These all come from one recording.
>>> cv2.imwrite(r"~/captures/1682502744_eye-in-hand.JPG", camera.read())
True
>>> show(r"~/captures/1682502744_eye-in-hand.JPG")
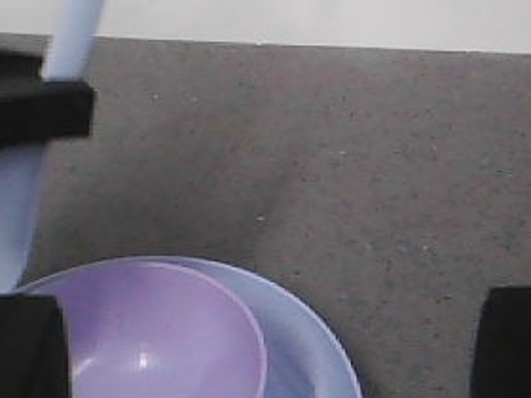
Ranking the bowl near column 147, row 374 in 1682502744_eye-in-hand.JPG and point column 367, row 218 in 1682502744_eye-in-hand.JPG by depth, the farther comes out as point column 367, row 218 in 1682502744_eye-in-hand.JPG.
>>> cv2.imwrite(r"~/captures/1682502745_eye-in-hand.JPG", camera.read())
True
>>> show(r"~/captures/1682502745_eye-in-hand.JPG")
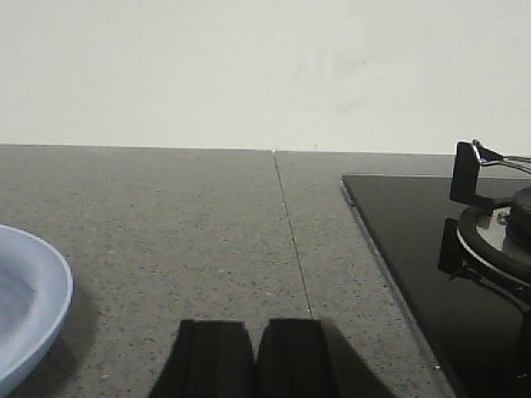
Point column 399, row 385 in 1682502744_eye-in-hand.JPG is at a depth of 469 millimeters.
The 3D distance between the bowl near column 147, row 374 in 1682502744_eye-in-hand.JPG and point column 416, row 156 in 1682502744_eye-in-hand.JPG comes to 243 millimeters.
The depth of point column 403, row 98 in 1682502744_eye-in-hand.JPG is 674 millimeters.
